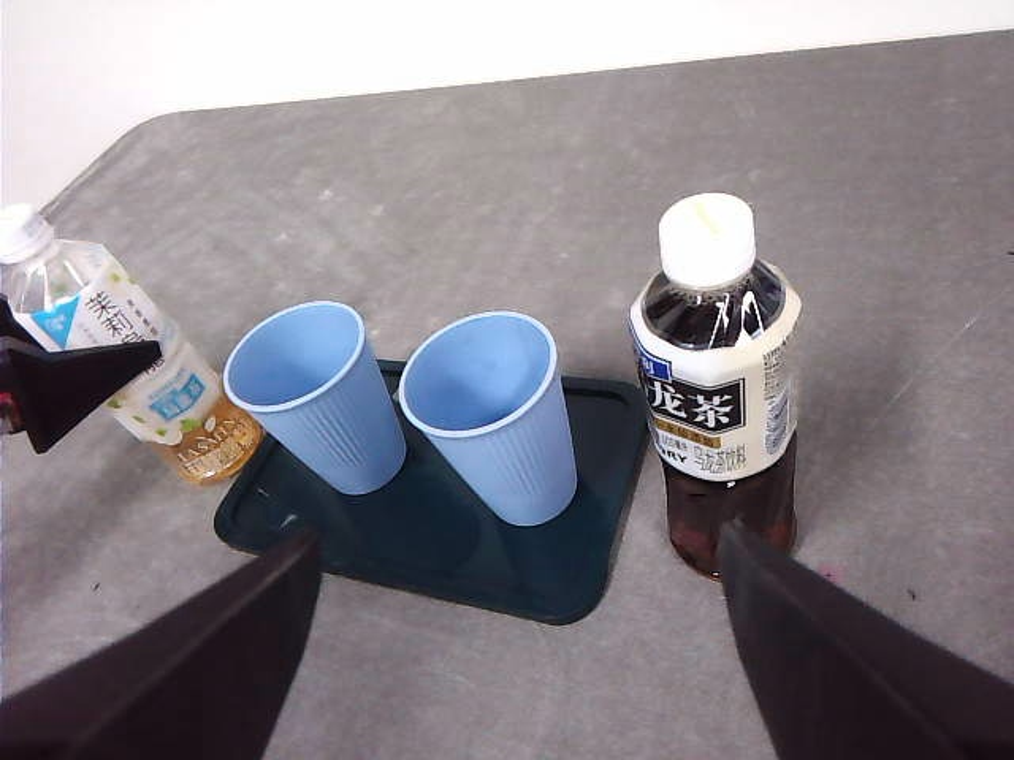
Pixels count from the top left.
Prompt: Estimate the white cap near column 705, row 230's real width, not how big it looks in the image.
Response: 3 centimeters

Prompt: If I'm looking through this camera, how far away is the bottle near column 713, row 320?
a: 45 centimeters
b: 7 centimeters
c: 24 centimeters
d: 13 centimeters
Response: c

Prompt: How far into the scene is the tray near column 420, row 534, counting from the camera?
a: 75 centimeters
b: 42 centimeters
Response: b

